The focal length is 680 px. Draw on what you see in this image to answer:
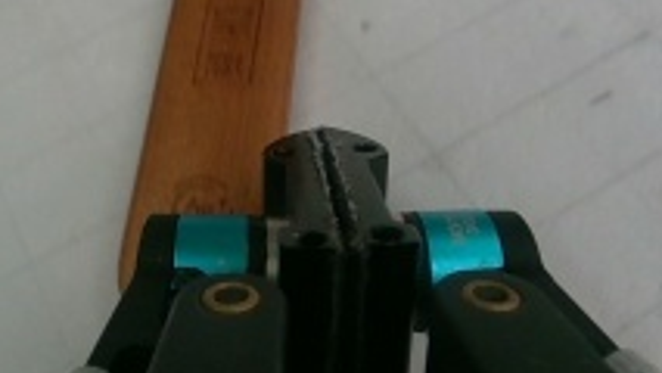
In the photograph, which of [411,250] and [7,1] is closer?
[411,250]

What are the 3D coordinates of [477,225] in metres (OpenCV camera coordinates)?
(0.016, 0.004, 0.077)

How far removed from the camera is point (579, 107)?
0.13 metres

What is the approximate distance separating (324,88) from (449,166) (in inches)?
1.07

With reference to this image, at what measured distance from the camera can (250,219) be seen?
77mm

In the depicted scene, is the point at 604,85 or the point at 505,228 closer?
the point at 505,228

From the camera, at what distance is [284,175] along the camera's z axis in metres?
0.09

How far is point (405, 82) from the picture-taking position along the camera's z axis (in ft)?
0.42

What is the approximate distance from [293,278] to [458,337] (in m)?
0.02

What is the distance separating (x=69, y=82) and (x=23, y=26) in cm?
1.9

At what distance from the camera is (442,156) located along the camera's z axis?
0.401ft

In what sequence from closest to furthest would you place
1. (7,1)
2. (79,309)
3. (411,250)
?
(411,250)
(79,309)
(7,1)

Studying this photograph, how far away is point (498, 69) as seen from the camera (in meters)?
0.13

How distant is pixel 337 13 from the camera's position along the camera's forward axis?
0.14m

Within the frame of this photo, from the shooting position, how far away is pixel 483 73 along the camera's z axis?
0.424ft

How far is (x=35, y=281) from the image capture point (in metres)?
0.11

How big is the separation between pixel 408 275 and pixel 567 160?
0.200ft

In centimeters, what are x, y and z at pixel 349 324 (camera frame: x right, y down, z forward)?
(0.2, 1.5, 7.4)

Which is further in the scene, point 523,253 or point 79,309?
point 79,309

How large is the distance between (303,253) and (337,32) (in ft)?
0.24

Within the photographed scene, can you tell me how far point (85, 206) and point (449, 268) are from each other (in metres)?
0.07

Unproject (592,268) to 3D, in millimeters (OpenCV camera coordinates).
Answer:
(41, 13, 114)

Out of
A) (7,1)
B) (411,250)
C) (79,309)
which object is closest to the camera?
(411,250)
